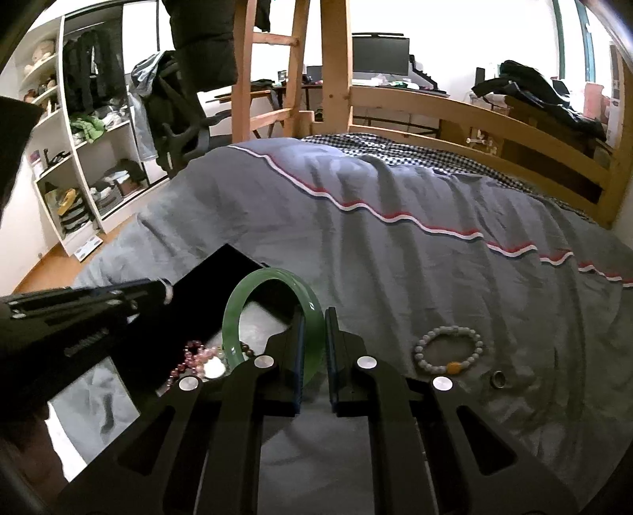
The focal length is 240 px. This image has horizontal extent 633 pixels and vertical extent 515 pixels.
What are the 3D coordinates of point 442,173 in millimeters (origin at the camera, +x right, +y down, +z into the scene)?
(302, -198, 508)

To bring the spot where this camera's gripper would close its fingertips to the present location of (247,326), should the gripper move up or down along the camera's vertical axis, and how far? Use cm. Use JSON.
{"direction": "down", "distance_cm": 3.9}

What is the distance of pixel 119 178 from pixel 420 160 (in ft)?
7.272

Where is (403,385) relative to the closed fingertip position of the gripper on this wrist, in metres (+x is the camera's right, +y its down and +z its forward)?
(0.025, 0.002, -0.067)

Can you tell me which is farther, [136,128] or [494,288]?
[136,128]

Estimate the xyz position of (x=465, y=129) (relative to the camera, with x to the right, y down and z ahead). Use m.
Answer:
(1.073, -0.916, 1.361)

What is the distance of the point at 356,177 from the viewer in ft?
1.424

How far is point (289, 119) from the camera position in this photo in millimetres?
768

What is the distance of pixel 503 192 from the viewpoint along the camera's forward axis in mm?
397

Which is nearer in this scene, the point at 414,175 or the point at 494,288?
the point at 494,288

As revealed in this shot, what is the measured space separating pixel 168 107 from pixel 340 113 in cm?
99.2

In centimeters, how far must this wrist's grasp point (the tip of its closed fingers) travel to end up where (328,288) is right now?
15.0

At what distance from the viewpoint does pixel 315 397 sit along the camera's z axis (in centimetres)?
19.8

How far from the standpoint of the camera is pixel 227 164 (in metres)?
0.332

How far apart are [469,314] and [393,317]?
91 mm

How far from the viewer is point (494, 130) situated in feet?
1.707

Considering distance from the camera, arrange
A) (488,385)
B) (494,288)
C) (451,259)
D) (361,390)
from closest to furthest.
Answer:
(361,390) → (488,385) → (494,288) → (451,259)

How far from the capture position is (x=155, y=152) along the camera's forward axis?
1079 millimetres

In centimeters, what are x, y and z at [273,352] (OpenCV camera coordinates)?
(-1.6, 3.6, 8.6)

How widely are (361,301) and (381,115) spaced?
1905 mm

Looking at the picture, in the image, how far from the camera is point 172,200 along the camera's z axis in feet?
0.900

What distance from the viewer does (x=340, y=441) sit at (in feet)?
0.536

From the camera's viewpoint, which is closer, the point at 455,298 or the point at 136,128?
the point at 455,298

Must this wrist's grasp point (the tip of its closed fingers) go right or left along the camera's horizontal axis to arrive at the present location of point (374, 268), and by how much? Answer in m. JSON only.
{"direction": "right", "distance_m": 0.065}

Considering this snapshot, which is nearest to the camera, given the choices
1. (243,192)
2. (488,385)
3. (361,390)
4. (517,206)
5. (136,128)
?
(361,390)

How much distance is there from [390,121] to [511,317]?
1856mm

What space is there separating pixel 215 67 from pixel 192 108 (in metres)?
0.927
